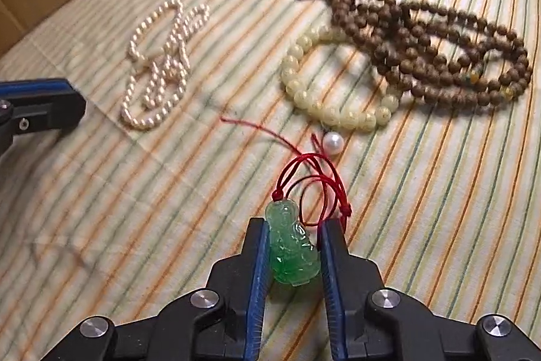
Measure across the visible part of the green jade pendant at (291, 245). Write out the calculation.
Actual span ~ 3.1 cm
Opposite edges: (282, 199), (299, 285)
Span in the image = sqrt((299 - 282)**2 + (285 - 199)**2) = 88 px
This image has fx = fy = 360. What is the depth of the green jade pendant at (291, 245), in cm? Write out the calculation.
Distance = focal length * actual span / span in the image = 360 * 3.1 / 88 = 12.7 cm
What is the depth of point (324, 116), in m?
0.152
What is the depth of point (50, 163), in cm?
15.2
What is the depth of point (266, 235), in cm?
11.1
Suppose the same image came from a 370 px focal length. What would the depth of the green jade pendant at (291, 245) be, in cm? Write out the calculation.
Distance = focal length * actual span / span in the image = 370 * 3.1 / 88 = 13.0 cm
